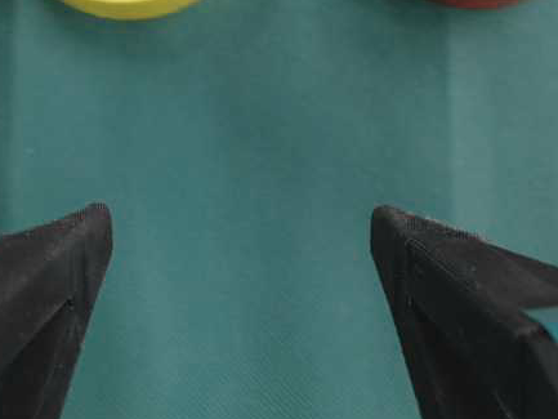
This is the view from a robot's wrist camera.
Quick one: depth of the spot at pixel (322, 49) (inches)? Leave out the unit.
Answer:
9.4
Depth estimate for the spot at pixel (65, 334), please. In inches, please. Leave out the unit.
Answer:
5.6
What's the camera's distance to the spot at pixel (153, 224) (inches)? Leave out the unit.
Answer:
9.2
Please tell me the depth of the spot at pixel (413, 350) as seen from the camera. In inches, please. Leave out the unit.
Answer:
5.8
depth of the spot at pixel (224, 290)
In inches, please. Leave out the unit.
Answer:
9.2
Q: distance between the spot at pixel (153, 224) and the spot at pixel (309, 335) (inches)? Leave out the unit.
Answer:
2.1
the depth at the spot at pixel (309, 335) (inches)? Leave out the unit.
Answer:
9.3
